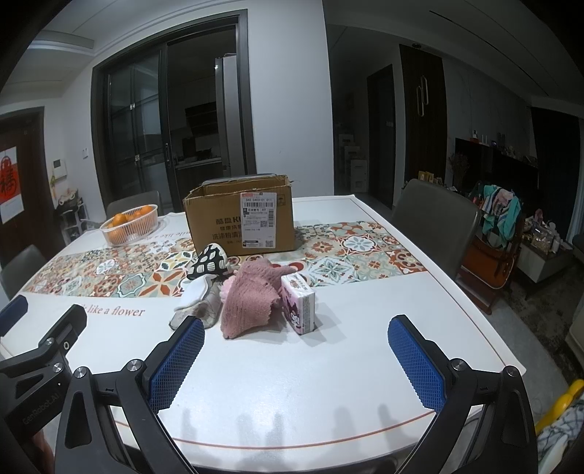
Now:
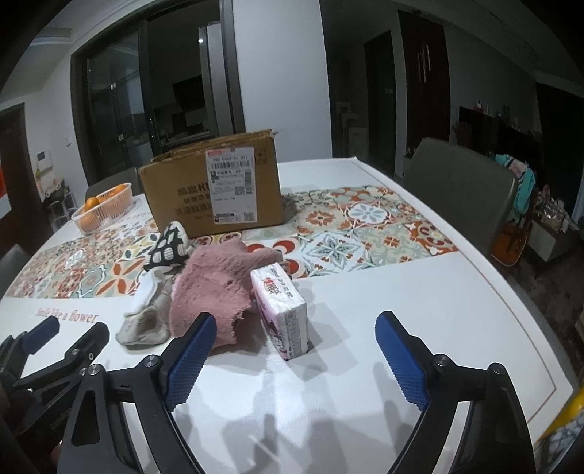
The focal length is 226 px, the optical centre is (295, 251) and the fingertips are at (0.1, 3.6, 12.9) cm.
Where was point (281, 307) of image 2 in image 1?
[301, 294]
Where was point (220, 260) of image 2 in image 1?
[259, 270]
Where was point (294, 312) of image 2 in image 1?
[308, 297]
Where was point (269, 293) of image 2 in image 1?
[293, 287]
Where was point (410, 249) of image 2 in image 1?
[387, 269]
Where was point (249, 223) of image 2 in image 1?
[269, 248]
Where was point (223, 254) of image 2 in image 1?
[261, 267]
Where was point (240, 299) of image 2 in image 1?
[274, 293]
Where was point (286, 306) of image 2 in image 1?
[303, 293]
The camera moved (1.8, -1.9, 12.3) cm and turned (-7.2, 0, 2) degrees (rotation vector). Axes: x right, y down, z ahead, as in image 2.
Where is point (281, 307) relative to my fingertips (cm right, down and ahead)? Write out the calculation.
Match in image 1: (301, 294)
Lens distortion: small
With the camera's turn undone = (301, 294) rotated by (7.2, 0, -2) degrees = (302, 265)
Disparity in y = 265 - 307 = -42 px
Pixels from centre = 265 - 251 = 14 px
Depth = (focal length * move down - pixels from centre * move ahead) / disparity = (226 * (-1.9) - 14 * 12.3) / (-42) = (-429.4 - 172.2) / (-42) = -601.6 / (-42) = 14.3 cm
Right of the camera = (x - centre x) * depth / focal length = (281 - 295) * 14.3 / 226 = -0.9 cm
Down from the camera = (y - centre y) * depth / focal length = (307 - 251) * 14.3 / 226 = 3.5 cm
Offset = (right, down, depth) - fingertips = (-0.9, 3.5, 14.3) - (0.1, 3.6, 12.9) = (-1.0, -0.1, 1.4) cm
Between the fingers? maybe
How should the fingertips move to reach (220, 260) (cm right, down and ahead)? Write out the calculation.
Match in image 1: (259, 270)
Lens distortion: too large to triangulate
Depth ≈ 19.8 cm
Right of the camera ≈ -6.8 cm
Down from the camera ≈ 0.8 cm
Offset = (right, down, depth) - fingertips = (-6.8, 0.8, 19.8) - (0.1, 3.6, 12.9) = (-6.9, -2.8, 6.9) cm
Between the fingers? no
